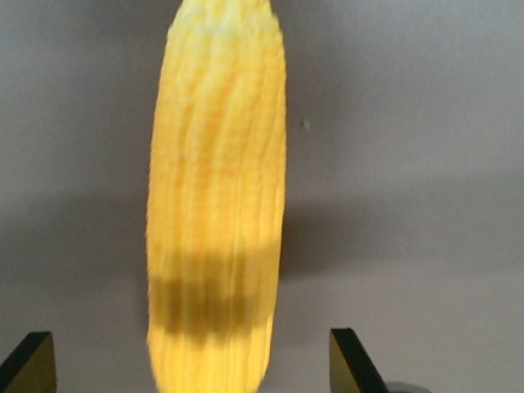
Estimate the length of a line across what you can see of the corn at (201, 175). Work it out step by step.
Real span ≈ 4.5 cm
Endpoints: (149, 172), (284, 181)
Span in pixels = √((284 − 149)² + (181 − 172)²) = 135 px
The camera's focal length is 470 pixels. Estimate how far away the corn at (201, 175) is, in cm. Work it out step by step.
Depth = focal length × real span ÷ span in pixels = 470 × 4.5 ÷ 135 = 15.7 cm
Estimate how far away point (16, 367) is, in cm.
12.5
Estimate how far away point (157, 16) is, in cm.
17.0
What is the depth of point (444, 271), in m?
0.198
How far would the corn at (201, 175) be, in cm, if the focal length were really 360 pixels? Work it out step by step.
Depth = focal length × real span ÷ span in pixels = 360 × 4.5 ÷ 135 = 12.0 cm
